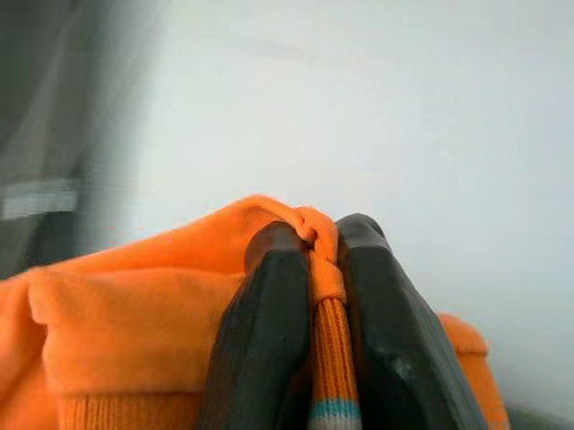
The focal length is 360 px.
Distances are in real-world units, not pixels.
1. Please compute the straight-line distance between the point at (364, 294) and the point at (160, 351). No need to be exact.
4cm
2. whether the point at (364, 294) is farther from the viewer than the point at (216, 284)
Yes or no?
No
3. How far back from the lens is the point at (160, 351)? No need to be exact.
7cm
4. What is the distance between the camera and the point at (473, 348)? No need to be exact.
9cm
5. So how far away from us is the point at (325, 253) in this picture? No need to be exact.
8cm
